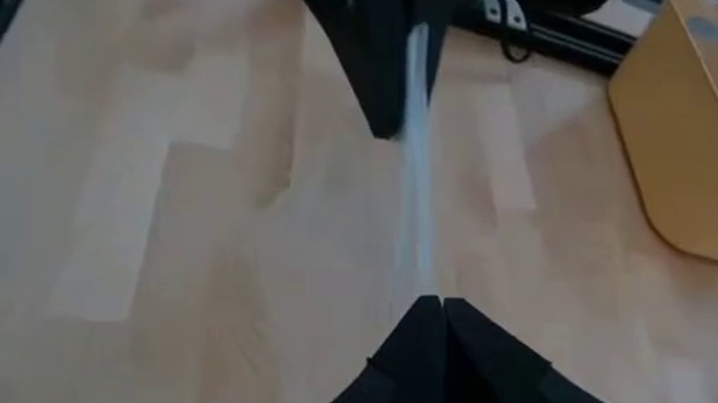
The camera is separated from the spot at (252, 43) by 0.458m.
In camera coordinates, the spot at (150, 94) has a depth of 0.394m.
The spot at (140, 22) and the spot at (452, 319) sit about 0.419m from each other.
